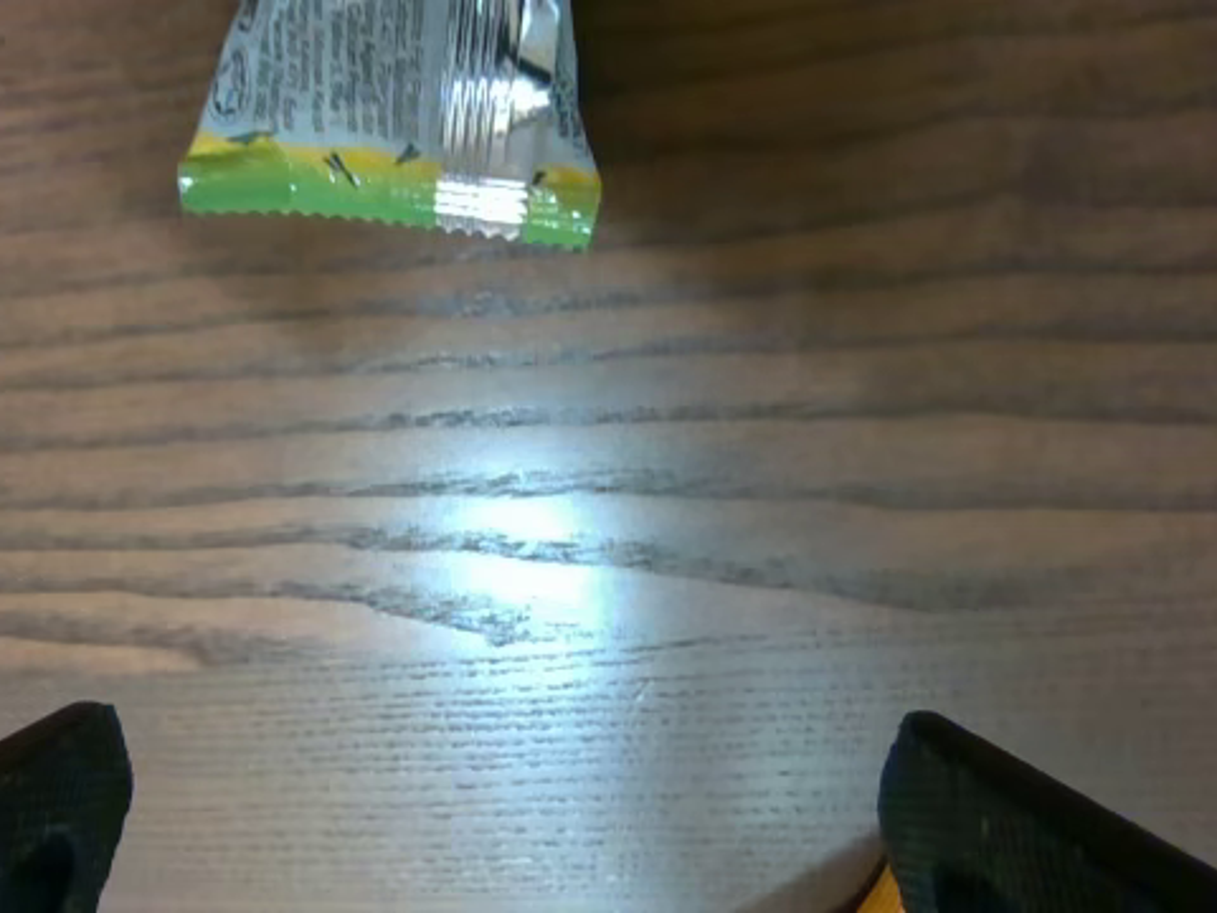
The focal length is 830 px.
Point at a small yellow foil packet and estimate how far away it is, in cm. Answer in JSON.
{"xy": [394, 115], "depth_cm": 10.4}
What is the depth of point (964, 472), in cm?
13.4
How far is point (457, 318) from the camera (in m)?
0.134
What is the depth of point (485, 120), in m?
0.104
